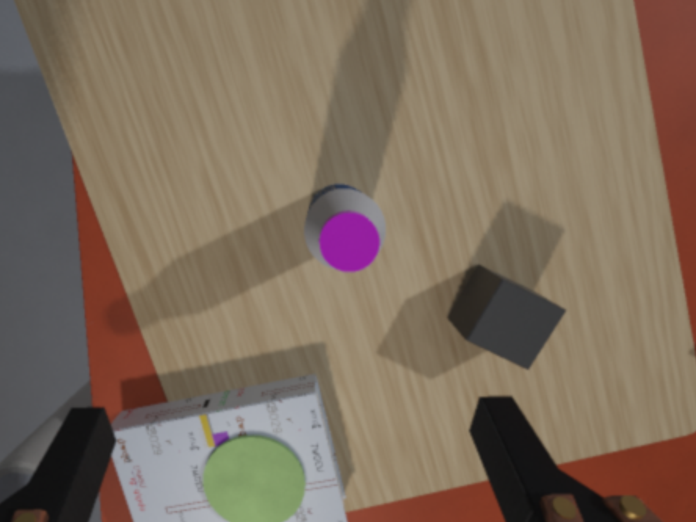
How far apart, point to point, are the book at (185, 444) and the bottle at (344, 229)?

Roughly 25.4 cm.

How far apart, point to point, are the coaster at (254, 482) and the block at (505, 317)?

Roughly 23.7 cm.

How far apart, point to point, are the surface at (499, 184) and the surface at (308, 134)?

Roughly 15.4 cm.

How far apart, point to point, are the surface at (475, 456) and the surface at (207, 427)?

Roughly 23.5 cm.

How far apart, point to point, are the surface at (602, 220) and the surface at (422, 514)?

Roughly 29.8 cm.

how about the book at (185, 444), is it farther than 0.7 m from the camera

no

